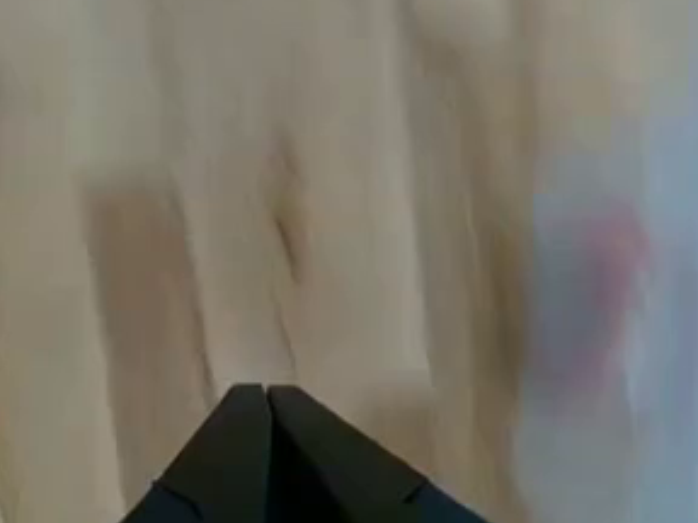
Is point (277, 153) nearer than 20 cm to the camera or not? no
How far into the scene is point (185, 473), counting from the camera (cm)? 7.4 cm
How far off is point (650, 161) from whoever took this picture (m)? 0.347 m
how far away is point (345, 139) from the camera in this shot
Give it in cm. 32.5 cm
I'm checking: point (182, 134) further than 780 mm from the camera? no
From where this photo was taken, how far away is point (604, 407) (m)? 0.350 m
